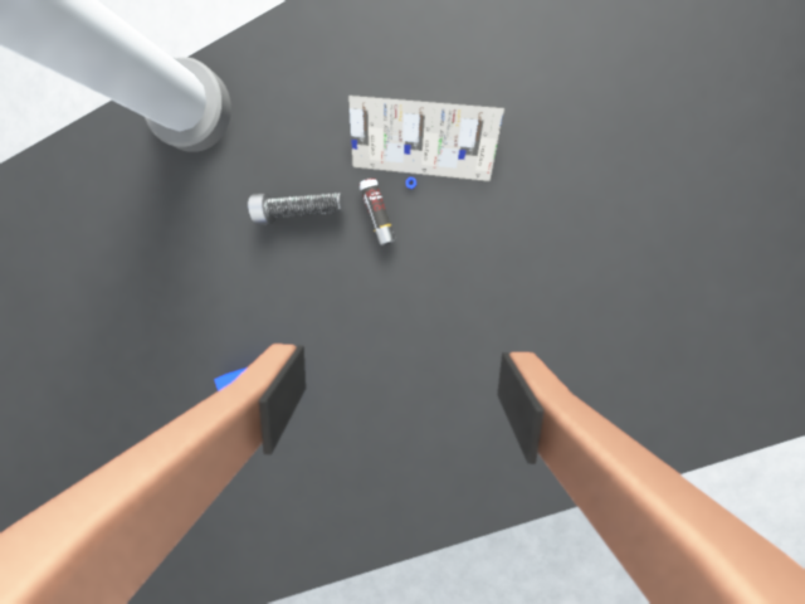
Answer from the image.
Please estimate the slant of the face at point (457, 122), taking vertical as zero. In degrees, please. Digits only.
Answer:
53
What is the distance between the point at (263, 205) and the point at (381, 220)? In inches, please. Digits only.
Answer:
4.8
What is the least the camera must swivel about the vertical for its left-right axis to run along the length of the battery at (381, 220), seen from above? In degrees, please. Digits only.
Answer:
71
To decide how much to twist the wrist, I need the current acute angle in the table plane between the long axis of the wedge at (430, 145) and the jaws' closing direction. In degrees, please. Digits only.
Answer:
6
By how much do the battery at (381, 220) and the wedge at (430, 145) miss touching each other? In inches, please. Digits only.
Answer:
0.5
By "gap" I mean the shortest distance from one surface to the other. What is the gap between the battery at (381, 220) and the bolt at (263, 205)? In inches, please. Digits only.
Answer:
0.8
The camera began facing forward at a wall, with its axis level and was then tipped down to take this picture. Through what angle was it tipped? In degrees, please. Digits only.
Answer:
82
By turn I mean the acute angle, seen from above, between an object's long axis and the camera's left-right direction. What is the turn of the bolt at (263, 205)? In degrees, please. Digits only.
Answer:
3
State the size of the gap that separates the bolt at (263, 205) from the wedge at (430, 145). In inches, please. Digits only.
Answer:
1.4
